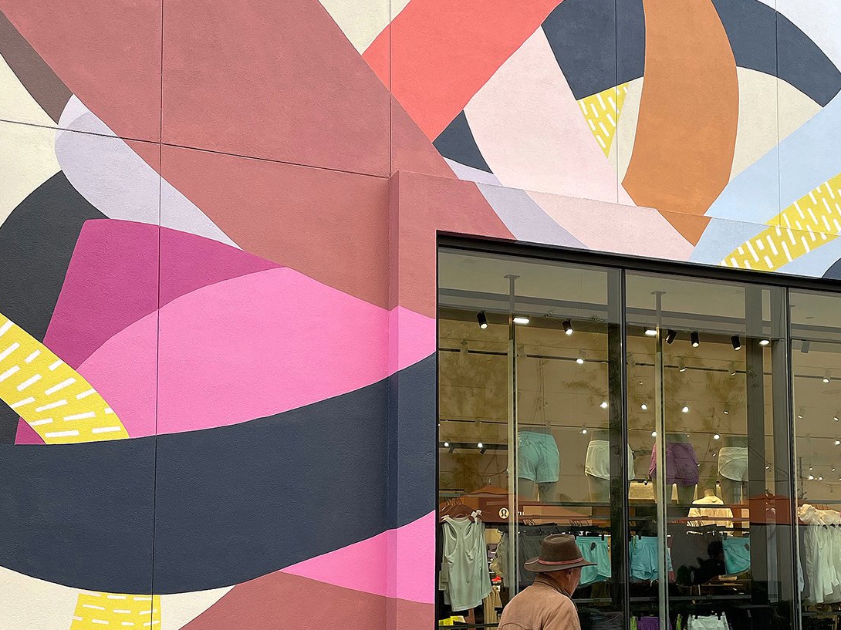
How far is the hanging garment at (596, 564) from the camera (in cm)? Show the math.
Opposite edges: (592, 536), (596, 582)
True size ~ 33.1 cm
Apparent size = sqrt((596 - 592)**2 + (582 - 536)**2) = 46 px
Focal length ~ 1110 px
Distance = focal length * true size / apparent size = 1110 * 33.1 / 46 = 798.7 cm
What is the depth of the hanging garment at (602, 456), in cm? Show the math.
Opposite edges: (585, 459), (633, 459)
True size ~ 34.9 cm
Apparent size = 633 - 585 = 48 px
Distance = focal length * true size / apparent size = 1110 * 34.9 / 48 = 807.1 cm
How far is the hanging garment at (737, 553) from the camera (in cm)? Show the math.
Opposite edges: (735, 536), (735, 574)
True size ~ 29.3 cm
Apparent size = 574 - 536 = 38 px
Distance = focal length * true size / apparent size = 1110 * 29.3 / 38 = 855.9 cm
